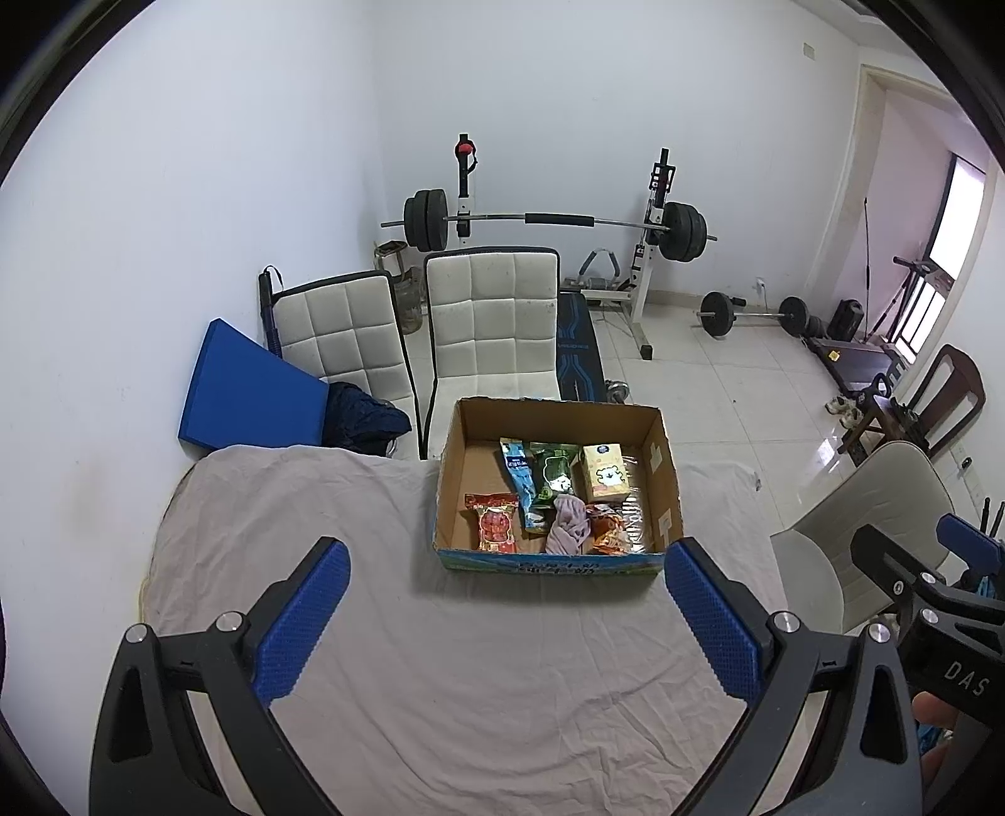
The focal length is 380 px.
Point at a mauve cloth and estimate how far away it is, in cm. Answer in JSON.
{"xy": [569, 531], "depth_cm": 51.8}
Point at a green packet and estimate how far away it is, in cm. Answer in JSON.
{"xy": [554, 474], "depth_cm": 58.9}
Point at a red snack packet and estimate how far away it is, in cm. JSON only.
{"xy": [495, 521], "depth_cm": 54.4}
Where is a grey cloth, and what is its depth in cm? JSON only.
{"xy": [478, 678], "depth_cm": 41.4}
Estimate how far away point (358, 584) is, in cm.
49.1
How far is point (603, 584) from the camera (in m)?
0.51
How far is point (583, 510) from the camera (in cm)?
54.1
